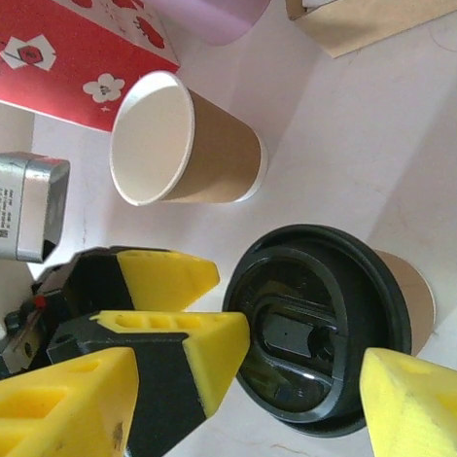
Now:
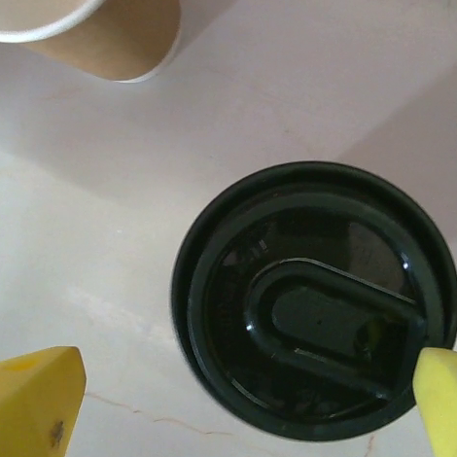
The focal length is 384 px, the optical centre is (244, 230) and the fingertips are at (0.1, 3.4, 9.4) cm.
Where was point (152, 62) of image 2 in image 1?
[250, 179]
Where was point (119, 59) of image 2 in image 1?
[223, 186]
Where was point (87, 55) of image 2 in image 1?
[202, 192]
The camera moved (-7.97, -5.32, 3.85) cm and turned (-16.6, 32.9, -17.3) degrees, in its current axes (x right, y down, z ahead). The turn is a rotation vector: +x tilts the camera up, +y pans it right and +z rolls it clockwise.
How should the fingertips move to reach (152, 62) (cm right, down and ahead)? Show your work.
Same point in image 1: (250, 179)
Lens distortion: small
Without the rotation = (250, 179) rotated by (16.6, -32.9, 17.3) degrees = (36, 2)
Disparity in x = 36 - 152 = -116 px
Pixels from centre = 36 - 244 = -208 px
Depth = (focal length * move right - pixels from centre * move ahead) / disparity = (384 * (-7.97) - (-208) * 3.85) / (-116) = (-3060.48 - (-800.8)) / (-116) = -2259.68 / (-116) = 19.5 cm
Right of the camera = (x - centre x) * depth / focal length = (152 - 244) * 19.5 / 384 = -4.7 cm
Down from the camera = (y - centre y) * depth / focal length = (62 - 230) * 19.5 / 384 = -8.5 cm
Offset = (right, down, depth) - fingertips = (-4.7, -8.5, 19.5) - (0.1, 3.4, 9.4) = (-4.8, -11.9, 10.1) cm
Is that point where the fingertips would close? no
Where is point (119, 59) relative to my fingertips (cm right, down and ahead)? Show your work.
Same point in image 1: (223, 186)
Lens distortion: small
Without the rotation = (223, 186) rotated by (16.6, -32.9, 17.3) degrees = (-6, -8)
Disparity in x = -6 - 119 = -125 px
Pixels from centre = -6 - 244 = -250 px
Depth = (focal length * move right - pixels from centre * move ahead) / disparity = (384 * (-7.97) - (-250) * 3.85) / (-125) = (-3060.48 - (-962.5)) / (-125) = -2097.98 / (-125) = 16.8 cm
Right of the camera = (x - centre x) * depth / focal length = (119 - 244) * 16.8 / 384 = -5.5 cm
Down from the camera = (y - centre y) * depth / focal length = (59 - 230) * 16.8 / 384 = -7.5 cm
Offset = (right, down, depth) - fingertips = (-5.5, -7.5, 16.8) - (0.1, 3.4, 9.4) = (-5.6, -10.9, 7.4) cm
Is that point where the fingertips would close? no
